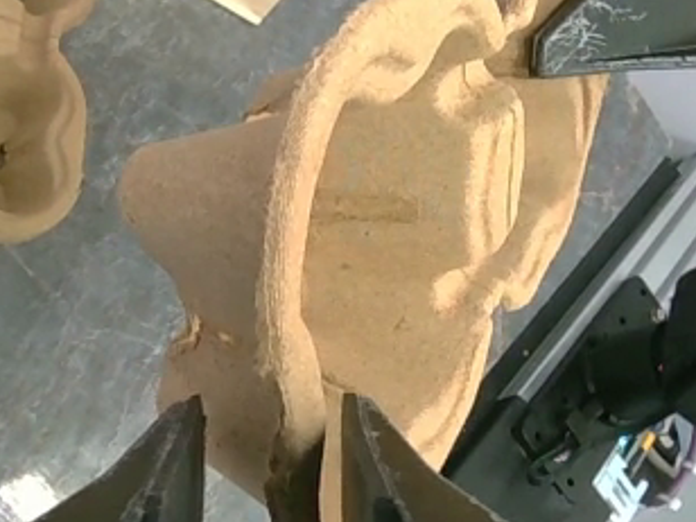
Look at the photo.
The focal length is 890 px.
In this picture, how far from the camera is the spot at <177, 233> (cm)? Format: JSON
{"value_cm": 13.7}
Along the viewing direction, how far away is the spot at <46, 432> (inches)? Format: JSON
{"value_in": 16.5}
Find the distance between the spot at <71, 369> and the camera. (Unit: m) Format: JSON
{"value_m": 0.437}
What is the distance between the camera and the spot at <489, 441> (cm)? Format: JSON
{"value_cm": 58.5}
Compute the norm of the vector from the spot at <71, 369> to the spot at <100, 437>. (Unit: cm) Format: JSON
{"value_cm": 3.7}
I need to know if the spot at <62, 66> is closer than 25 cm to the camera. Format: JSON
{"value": false}
